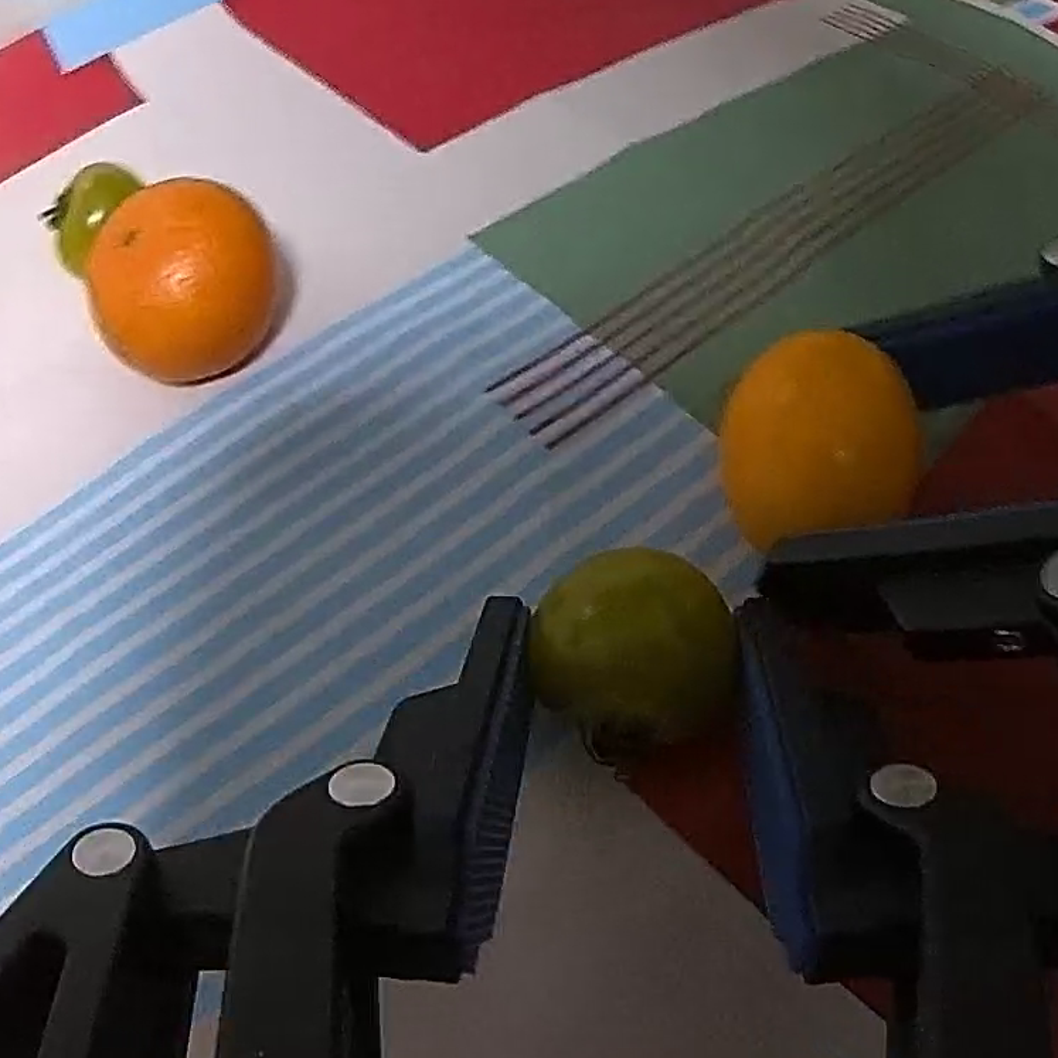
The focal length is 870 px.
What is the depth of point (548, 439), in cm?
15.6
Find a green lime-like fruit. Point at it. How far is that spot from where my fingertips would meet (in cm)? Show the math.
Where the fingertips would meet: at (628, 628), depth ≈ 13.1 cm
Green lime-like fruit: at (635, 666), depth ≈ 10.5 cm
Ahead = object depth - fingertip depth = 10.5 - 13.1 = -2.6 cm
Right of the fingertips ≈ 0.1 cm
Down from the fingertips ≈ -0.2 cm
Total distance = √(ahead² + right² + down²) = √((-2.6)² + 0.1² + (-0.2)²) = 2.6 cm
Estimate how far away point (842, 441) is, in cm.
12.1
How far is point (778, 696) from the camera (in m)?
0.10
